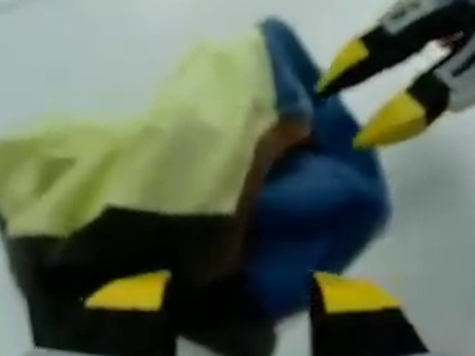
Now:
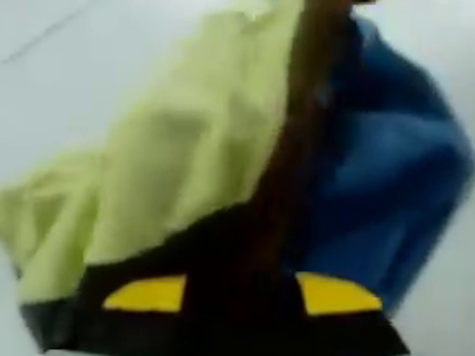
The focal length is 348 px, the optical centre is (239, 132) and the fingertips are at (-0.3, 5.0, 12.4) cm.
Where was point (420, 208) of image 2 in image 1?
[340, 234]
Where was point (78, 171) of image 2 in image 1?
[89, 144]
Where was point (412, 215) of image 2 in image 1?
[333, 238]
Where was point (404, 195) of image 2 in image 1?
[328, 225]
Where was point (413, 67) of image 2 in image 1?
[358, 129]
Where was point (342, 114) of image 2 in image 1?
[294, 151]
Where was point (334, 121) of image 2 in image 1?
[288, 156]
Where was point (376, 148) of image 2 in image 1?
[314, 183]
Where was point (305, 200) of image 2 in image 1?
[260, 210]
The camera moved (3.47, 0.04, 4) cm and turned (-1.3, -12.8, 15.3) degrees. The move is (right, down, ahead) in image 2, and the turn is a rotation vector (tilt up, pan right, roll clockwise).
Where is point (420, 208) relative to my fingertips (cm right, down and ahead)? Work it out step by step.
Match in image 1: (340, 234)
Lens distortion: too large to triangulate
Depth ≈ 13.6 cm
Right of the camera ≈ 8.0 cm
Down from the camera ≈ 3.4 cm
Offset = (right, down, depth) − fingertips = (8.0, 3.4, 13.6) − (-0.3, 5.0, 12.4) = (8.3, -1.6, 1.2) cm
Between the fingers? no
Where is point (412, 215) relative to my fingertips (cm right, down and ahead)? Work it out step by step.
Match in image 1: (333, 238)
Lens distortion: too large to triangulate
Depth ≈ 13.5 cm
Right of the camera ≈ 7.6 cm
Down from the camera ≈ 3.6 cm
Offset = (right, down, depth) − fingertips = (7.6, 3.6, 13.5) − (-0.3, 5.0, 12.4) = (7.9, -1.4, 1.1) cm
Between the fingers? no
